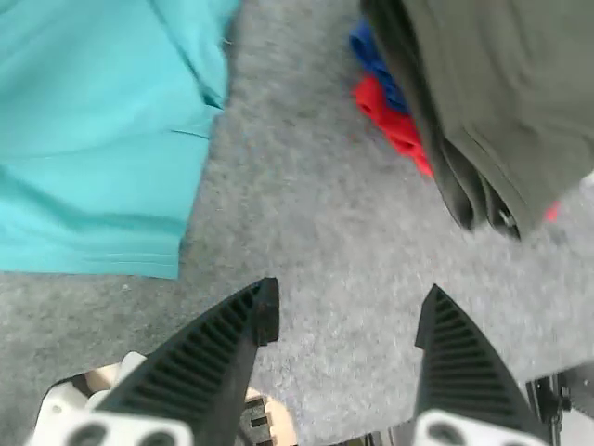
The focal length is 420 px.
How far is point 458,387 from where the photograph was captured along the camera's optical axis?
3.41 inches

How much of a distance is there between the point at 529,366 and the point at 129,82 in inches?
12.46

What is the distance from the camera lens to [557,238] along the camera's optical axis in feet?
0.940

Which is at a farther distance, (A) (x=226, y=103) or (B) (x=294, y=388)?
(B) (x=294, y=388)

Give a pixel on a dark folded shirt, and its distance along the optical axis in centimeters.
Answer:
(501,103), 21.5 centimeters

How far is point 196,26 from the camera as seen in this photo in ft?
0.736

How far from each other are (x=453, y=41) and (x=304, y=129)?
91 millimetres

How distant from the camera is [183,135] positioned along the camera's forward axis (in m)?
0.231

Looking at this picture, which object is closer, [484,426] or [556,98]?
[484,426]

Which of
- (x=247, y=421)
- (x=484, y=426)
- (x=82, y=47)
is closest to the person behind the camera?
(x=484, y=426)

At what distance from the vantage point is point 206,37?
226 mm

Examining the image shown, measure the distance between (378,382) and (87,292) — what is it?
0.612 feet

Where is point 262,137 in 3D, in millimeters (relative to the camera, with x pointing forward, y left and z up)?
(240, 25, 49)

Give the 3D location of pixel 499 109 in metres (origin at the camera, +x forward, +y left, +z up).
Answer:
(0.215, -0.099, 0.058)

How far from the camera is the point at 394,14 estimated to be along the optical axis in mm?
194

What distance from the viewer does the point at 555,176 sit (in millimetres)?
219

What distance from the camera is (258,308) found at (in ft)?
0.381

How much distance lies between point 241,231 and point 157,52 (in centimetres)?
10.6
